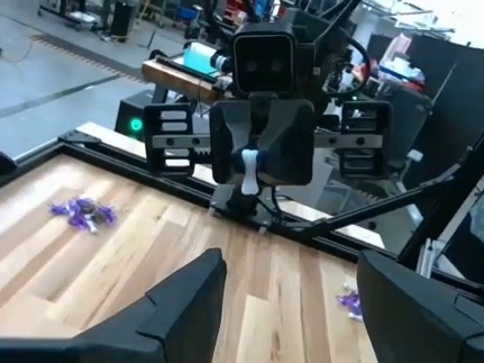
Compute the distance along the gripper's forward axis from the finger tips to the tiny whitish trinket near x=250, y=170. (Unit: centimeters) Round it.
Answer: 11 centimeters
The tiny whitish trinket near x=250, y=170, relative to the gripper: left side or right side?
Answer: Left
